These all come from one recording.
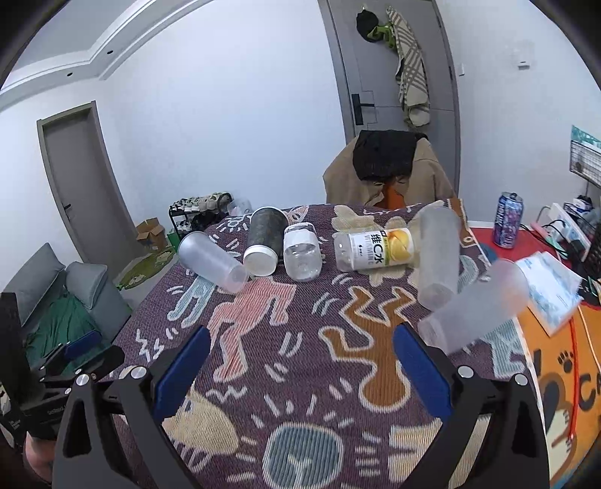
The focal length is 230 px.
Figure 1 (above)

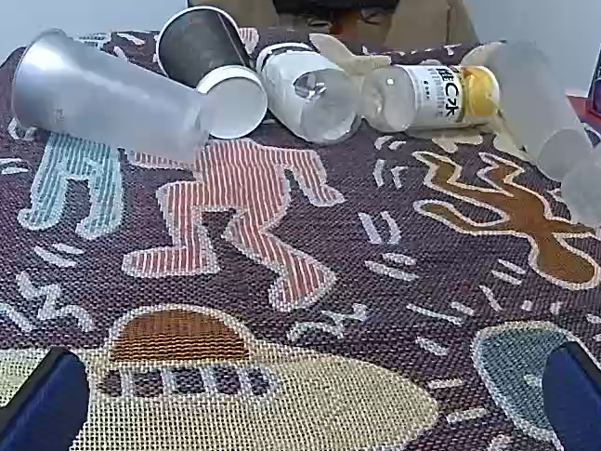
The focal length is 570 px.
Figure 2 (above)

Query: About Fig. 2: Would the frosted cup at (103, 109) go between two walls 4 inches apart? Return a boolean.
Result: true
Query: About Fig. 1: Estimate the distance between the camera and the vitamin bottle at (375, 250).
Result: It's about 13.9 inches away.
